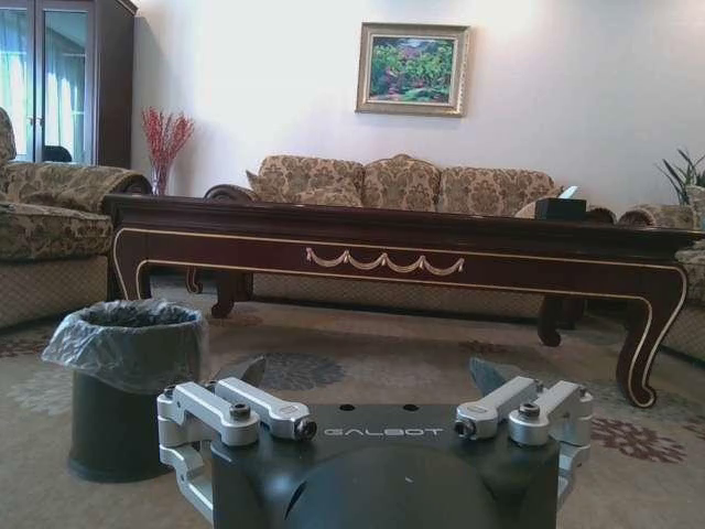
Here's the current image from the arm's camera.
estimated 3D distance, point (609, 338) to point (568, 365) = 0.73 meters.
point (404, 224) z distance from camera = 1.25 meters.
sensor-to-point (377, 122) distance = 3.33 meters.
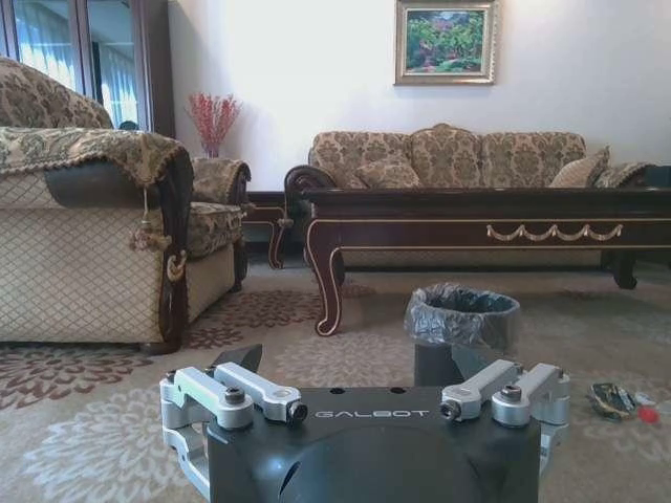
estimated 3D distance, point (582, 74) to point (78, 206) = 3.72 meters.
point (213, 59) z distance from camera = 3.36 meters.
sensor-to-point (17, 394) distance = 1.05 meters.
